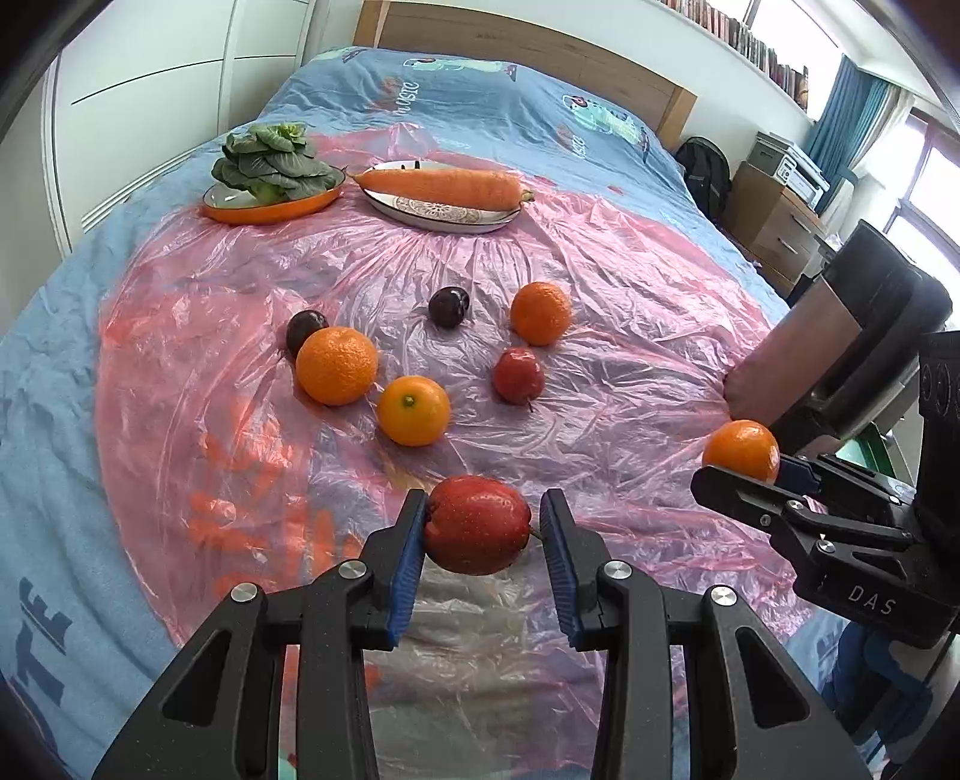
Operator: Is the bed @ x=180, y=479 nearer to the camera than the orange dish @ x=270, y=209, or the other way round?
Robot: bed
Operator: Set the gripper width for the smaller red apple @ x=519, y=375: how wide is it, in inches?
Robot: 1.2
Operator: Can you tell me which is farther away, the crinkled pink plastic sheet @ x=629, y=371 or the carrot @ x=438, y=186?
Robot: carrot
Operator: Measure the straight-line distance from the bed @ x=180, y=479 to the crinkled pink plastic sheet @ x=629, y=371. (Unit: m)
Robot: 0.294
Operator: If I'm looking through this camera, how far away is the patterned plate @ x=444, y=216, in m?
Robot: 0.342
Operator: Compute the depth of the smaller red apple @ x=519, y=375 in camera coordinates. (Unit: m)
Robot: 0.213
